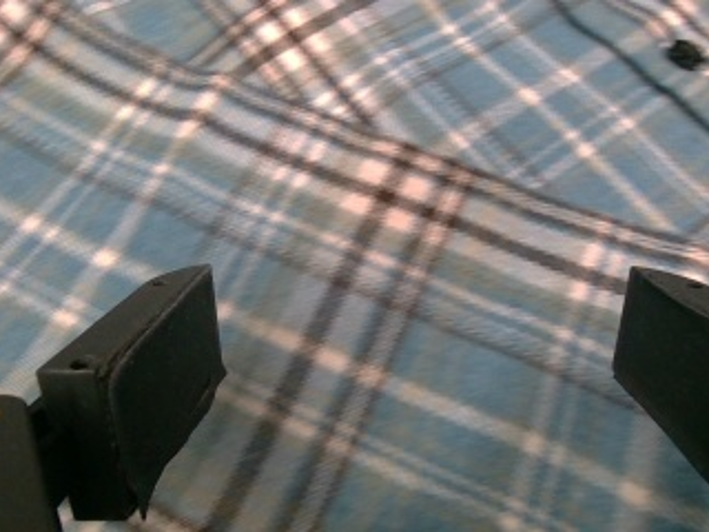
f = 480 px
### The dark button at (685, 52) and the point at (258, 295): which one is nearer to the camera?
the point at (258, 295)

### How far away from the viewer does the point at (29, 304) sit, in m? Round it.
0.12 m

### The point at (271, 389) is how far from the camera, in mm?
108 mm

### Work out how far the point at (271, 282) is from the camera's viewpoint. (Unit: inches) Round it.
5 in

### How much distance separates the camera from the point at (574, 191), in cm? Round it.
12 cm

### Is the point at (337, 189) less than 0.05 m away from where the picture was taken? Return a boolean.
false

